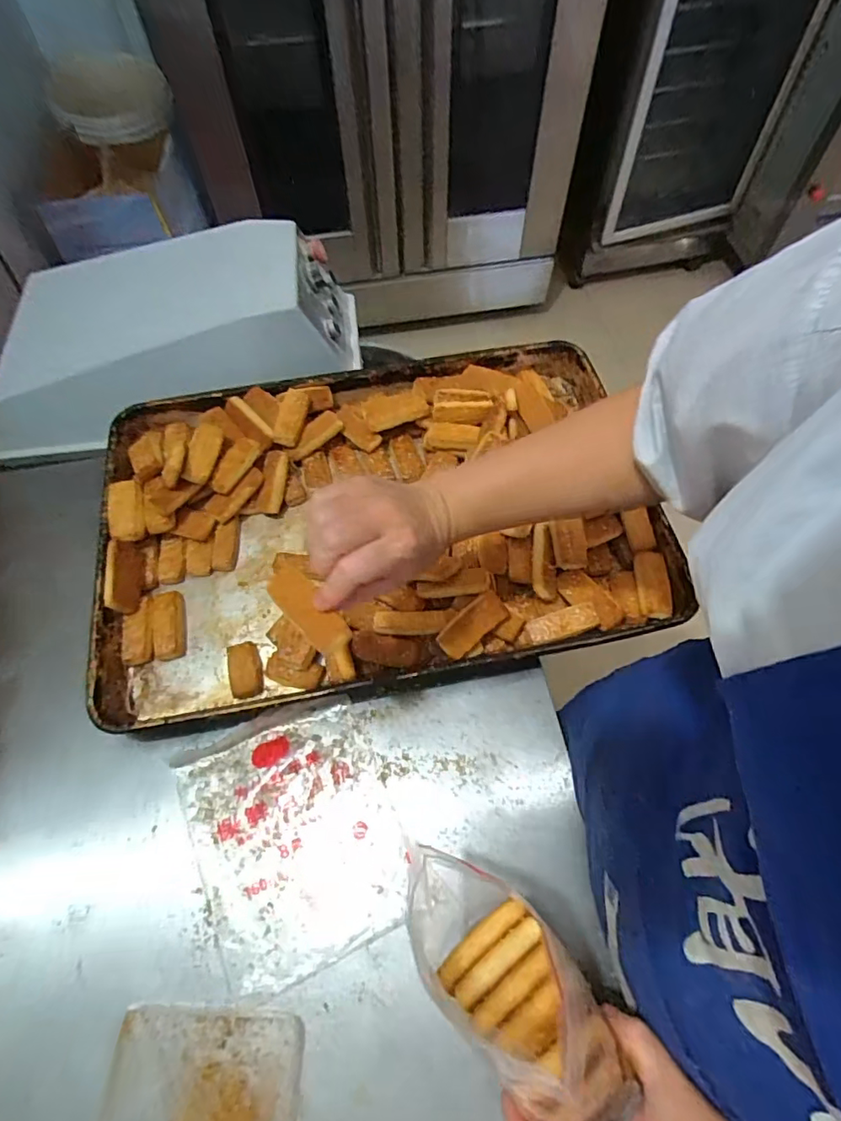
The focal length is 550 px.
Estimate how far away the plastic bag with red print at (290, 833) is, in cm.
49.2
